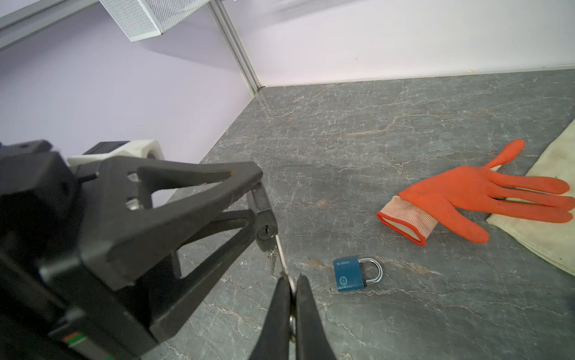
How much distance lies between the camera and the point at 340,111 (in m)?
0.506

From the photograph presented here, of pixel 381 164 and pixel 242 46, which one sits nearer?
pixel 381 164

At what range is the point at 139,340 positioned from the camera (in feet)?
0.295

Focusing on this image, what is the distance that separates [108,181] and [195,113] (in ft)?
1.963

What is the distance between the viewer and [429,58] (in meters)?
0.463

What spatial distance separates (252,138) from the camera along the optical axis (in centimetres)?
57.9

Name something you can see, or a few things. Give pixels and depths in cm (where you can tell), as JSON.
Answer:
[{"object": "key", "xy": [281, 253]}, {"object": "keyway", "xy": [266, 231], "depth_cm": 11.3}]

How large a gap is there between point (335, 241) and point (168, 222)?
0.915 feet

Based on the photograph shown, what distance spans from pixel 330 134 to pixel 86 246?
447 millimetres

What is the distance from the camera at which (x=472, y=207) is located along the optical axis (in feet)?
0.852

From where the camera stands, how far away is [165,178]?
11.3 centimetres

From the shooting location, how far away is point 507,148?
0.278m

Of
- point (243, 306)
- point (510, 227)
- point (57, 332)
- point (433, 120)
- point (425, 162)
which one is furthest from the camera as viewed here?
point (433, 120)

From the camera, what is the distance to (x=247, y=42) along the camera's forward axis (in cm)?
68.2

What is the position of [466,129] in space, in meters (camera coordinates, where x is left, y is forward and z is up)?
(-0.306, 0.351, 0.071)

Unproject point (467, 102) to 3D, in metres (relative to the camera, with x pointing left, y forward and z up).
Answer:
(-0.337, 0.384, 0.127)

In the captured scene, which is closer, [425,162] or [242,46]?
[425,162]

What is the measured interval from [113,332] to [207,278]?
4.0 cm
